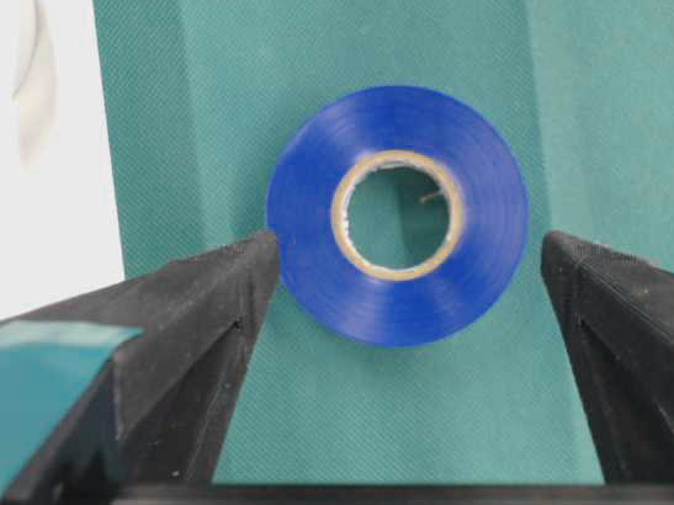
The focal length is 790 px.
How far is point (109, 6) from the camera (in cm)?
24.5
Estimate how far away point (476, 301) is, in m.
0.22
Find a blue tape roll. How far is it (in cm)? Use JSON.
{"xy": [407, 120], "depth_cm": 22.4}
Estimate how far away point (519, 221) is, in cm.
22.3
